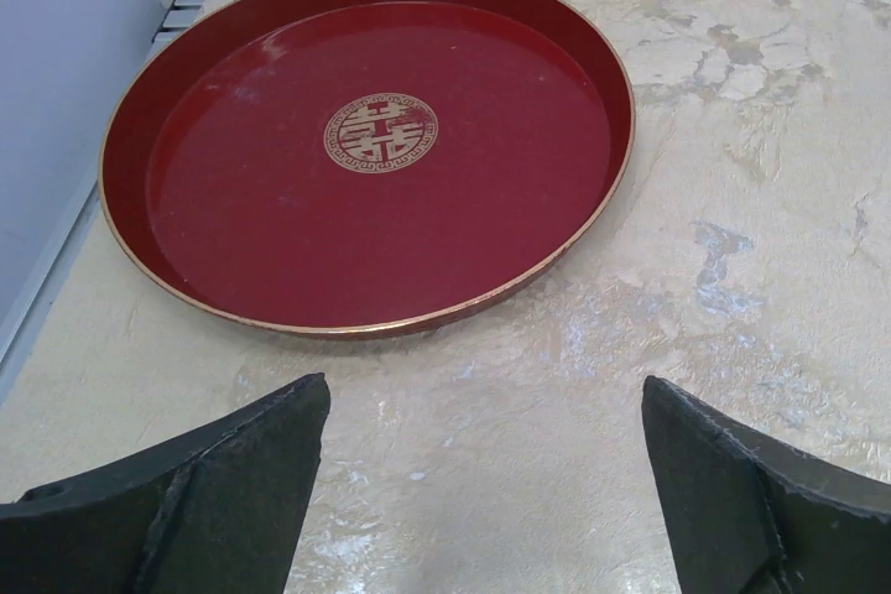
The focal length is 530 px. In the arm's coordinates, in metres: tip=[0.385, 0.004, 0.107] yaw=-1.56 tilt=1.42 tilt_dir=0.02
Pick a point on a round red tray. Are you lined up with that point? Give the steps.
Round red tray: at (290, 223)
Going straight down, the gripper lands at: (501, 477)
Offset right in the image: about -0.118 m
Offset up in the image: about 0.135 m
Image right, in the arm's axes = (cos(yaw), sin(yaw)) = (cos(-1.56), sin(-1.56)) = (0.011, -1.000)
Image up, in the arm's axes = (-sin(yaw), cos(yaw)) = (1.000, 0.011)
Move = offset right * image right + offset up * image up = -0.118 * (0.011, -1.000) + 0.135 * (1.000, 0.011) = (0.134, 0.119) m
Goal = tip + move = (0.385, 0.004) + (0.134, 0.119) = (0.519, 0.123) m
Distance to move = sqrt(0.134^2 + 0.119^2) = 0.179 m
Lined up (within 0.02 m)? 0.179 >= 0.02, so no
